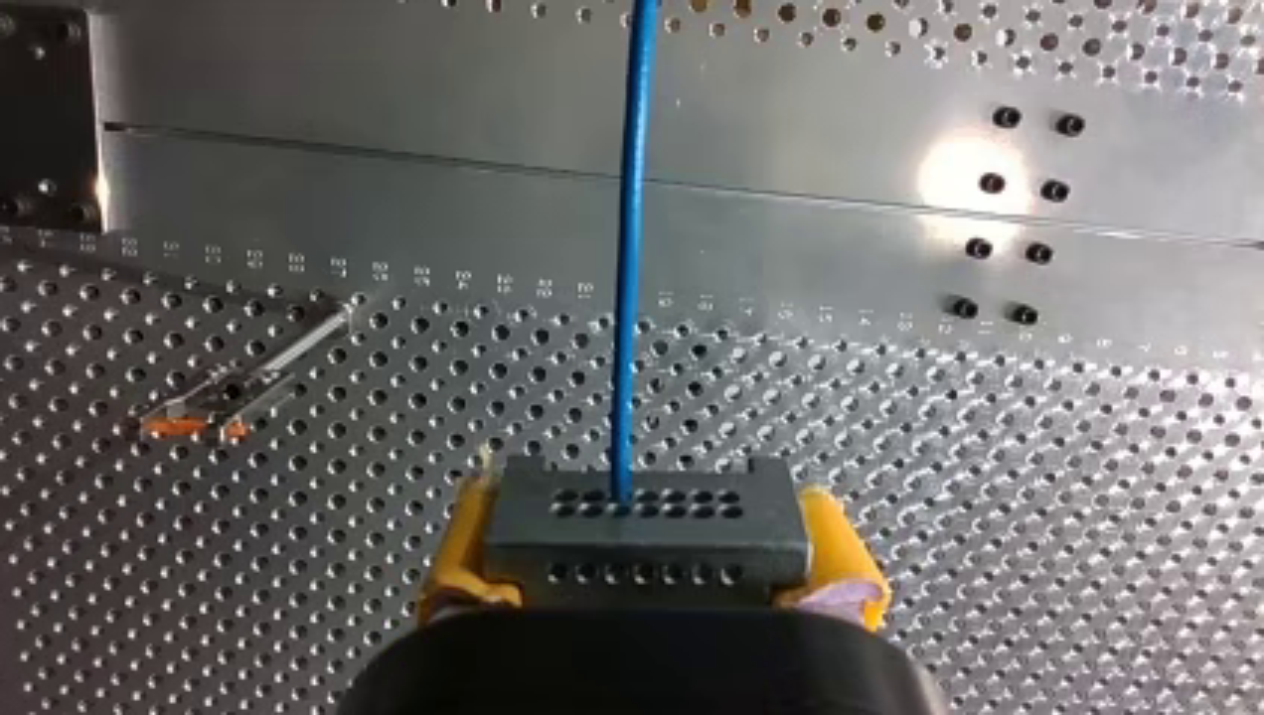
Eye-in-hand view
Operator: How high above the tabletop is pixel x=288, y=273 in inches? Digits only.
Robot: 0.0
